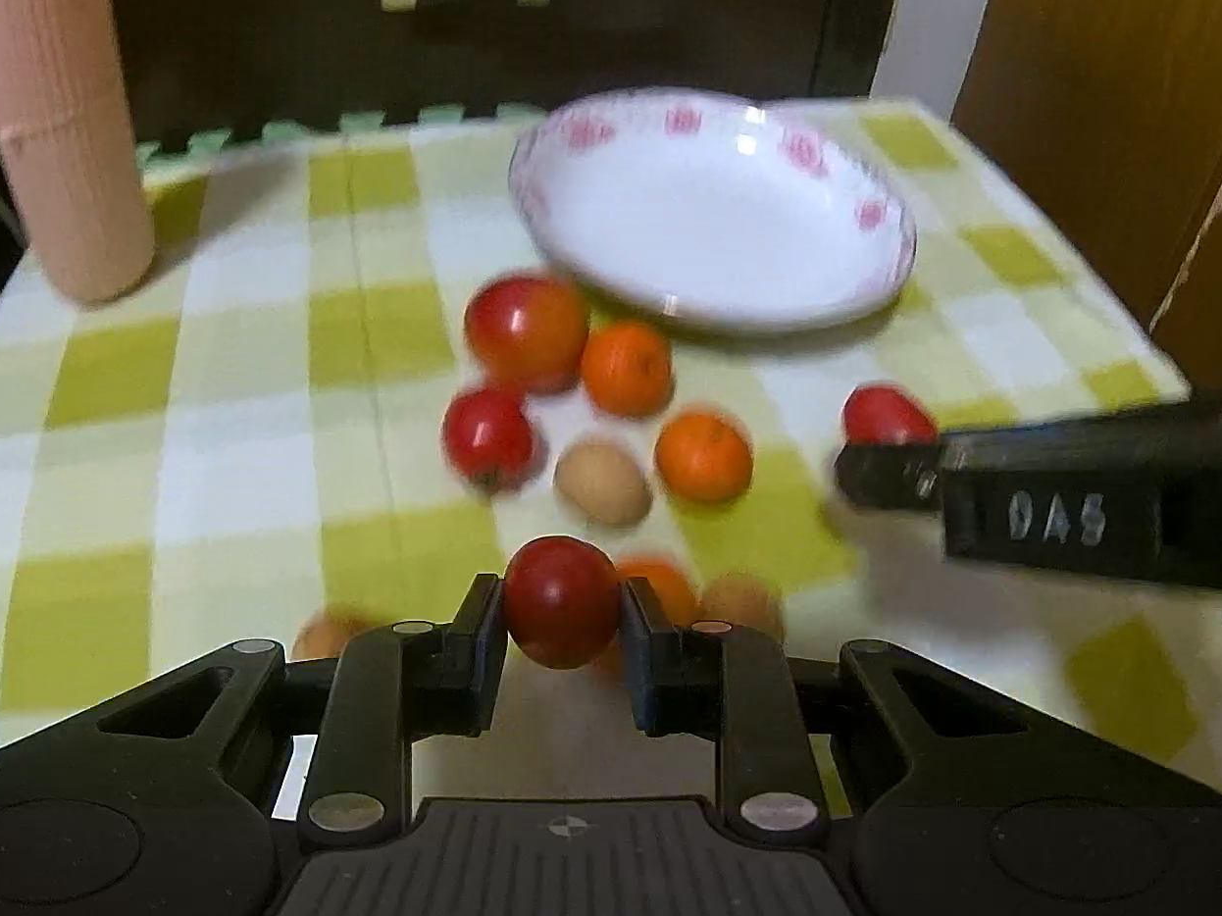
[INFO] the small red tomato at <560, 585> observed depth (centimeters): 14.4
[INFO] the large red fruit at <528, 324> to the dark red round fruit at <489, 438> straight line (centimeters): 4.4
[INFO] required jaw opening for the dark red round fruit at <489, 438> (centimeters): 2.9
